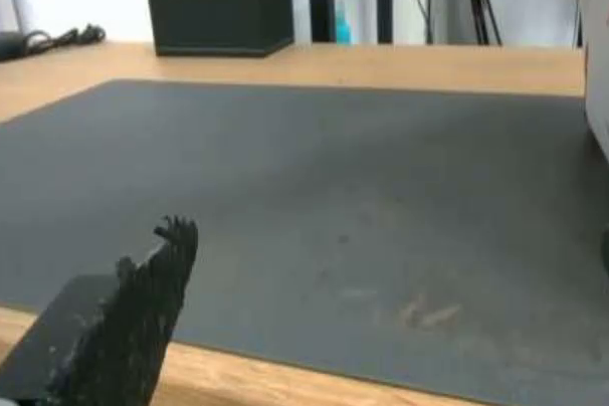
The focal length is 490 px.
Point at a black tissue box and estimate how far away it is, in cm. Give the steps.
Location: (218, 12)
Edges: (151, 17), (292, 10)
Span in pixels = √((292 - 151)² + (17 - 10)²) = 141 px
Actual span ≈ 22.9 cm
Distance = focal length · actual span / span in pixels = 490 · 22.9 / 141 = 79.6 cm
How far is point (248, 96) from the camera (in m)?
0.581
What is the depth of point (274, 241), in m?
0.318
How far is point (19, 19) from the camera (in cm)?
103.4
